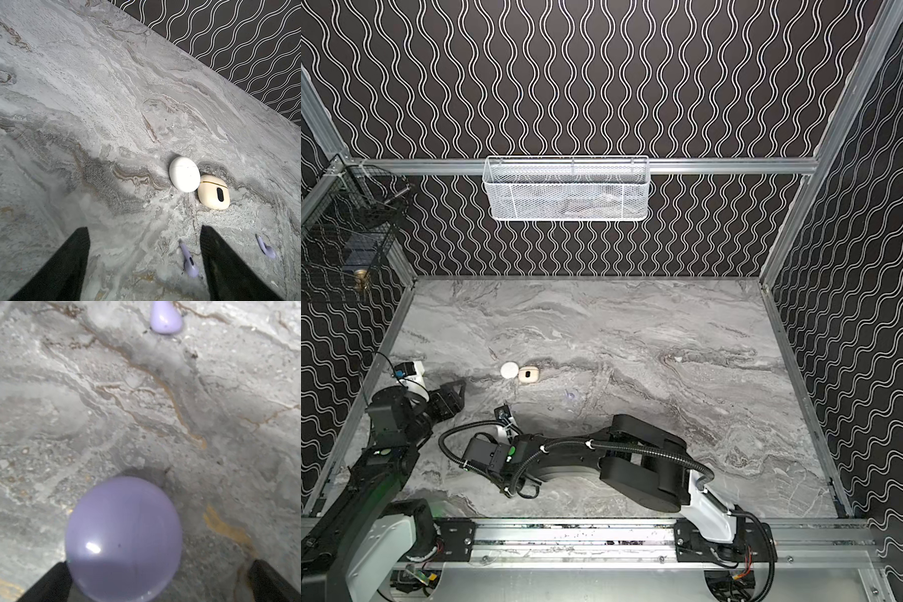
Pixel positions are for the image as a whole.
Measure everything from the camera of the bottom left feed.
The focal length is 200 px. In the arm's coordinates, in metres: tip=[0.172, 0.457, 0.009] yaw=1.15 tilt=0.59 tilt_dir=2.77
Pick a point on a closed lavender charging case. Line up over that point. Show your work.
Closed lavender charging case: at (124, 542)
Where the gripper would land: (158, 573)
Error right in the image ≈ -0.013 m
Error up in the image ≈ 0.018 m
Image right, in the arm's axes = (cos(yaw), sin(yaw)) = (cos(1.15), sin(1.15)) = (0.408, 0.913)
Image up, in the arm's axes = (-sin(yaw), cos(yaw)) = (-0.913, 0.408)
Move = error right × image right + error up × image up = -0.013 × (0.408, 0.913) + 0.018 × (-0.913, 0.408) = (-0.022, -0.005) m
Goal = tip + move = (0.172, 0.457) + (-0.022, -0.005) = (0.150, 0.452) m
Distance to move = √((-0.022)² + (-0.005)²) = 0.023 m
Lined up already (within 0.02 m)? 0.023 ≥ 0.02, so no
